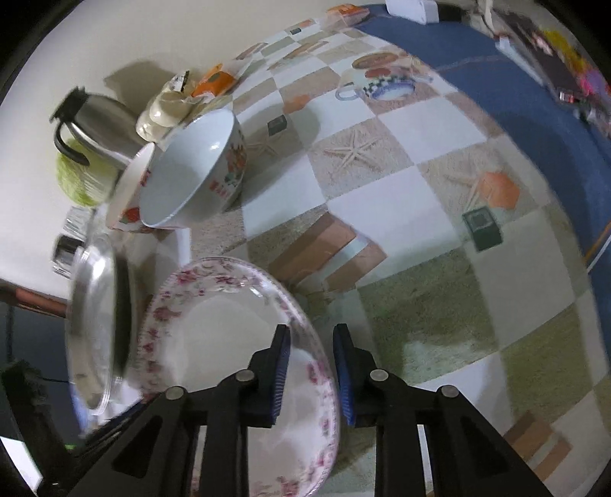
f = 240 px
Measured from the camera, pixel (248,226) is 17.3 cm away.
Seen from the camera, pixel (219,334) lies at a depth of 15.3 cm.
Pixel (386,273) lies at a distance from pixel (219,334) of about 11.9 cm.
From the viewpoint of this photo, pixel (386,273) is 12.3 cm away.
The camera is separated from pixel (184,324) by 17.0 cm.
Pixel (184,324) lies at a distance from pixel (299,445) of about 12.9 cm.
